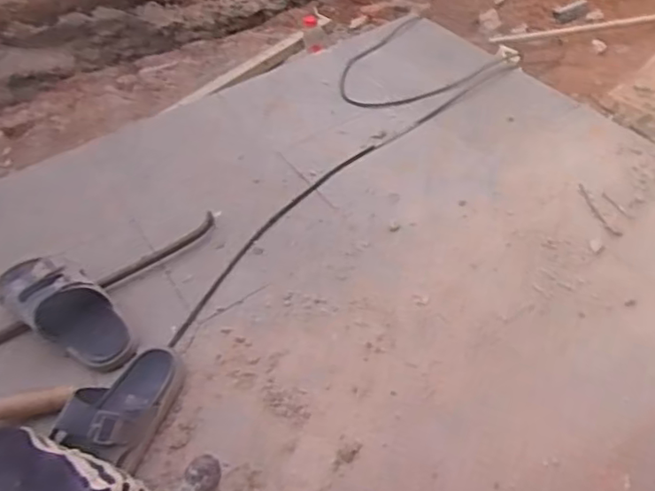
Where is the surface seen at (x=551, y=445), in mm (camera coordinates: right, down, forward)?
(292, 256, 784)

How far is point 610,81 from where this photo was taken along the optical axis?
4.656 feet

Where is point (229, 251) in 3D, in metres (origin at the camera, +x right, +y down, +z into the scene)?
(-0.164, 0.006, 1.099)

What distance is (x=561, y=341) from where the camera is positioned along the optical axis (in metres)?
0.882

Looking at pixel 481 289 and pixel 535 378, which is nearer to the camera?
pixel 535 378

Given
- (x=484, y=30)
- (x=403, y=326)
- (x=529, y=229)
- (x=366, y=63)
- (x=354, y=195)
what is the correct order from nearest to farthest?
(x=403, y=326)
(x=529, y=229)
(x=354, y=195)
(x=366, y=63)
(x=484, y=30)

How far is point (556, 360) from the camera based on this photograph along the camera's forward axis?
0.861m

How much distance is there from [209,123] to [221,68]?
71.3cm

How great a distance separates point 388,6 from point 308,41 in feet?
1.836

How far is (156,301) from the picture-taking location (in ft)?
3.386

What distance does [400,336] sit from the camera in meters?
0.927

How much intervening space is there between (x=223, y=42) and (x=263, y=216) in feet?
3.693

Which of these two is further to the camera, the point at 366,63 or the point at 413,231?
the point at 366,63

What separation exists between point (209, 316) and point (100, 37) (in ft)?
6.196

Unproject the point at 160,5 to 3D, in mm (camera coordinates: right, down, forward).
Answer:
(-679, -994, 2517)

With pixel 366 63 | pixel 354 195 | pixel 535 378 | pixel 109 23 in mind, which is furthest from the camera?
pixel 109 23

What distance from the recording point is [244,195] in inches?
46.91

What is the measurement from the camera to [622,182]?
1.075 metres

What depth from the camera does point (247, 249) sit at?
1.102 meters

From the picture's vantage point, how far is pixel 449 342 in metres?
0.910

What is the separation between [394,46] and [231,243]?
765 millimetres

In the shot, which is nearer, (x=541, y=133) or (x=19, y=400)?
(x=19, y=400)

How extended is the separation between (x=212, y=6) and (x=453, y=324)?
7.084ft
